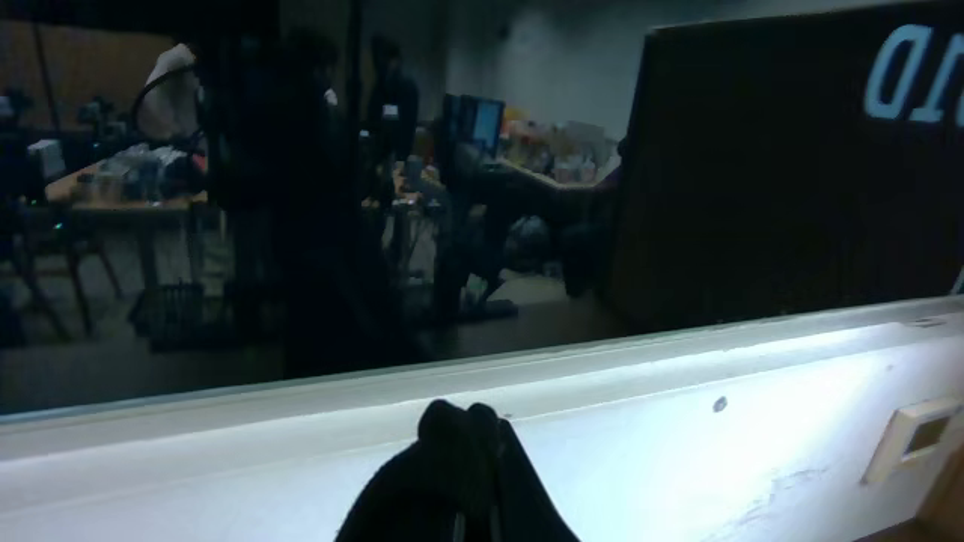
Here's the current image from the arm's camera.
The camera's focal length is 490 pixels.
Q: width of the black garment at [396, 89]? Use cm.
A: about 3.4 centimetres
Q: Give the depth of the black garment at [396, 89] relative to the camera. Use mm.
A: about 333 millimetres
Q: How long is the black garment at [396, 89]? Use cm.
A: about 5.1 centimetres
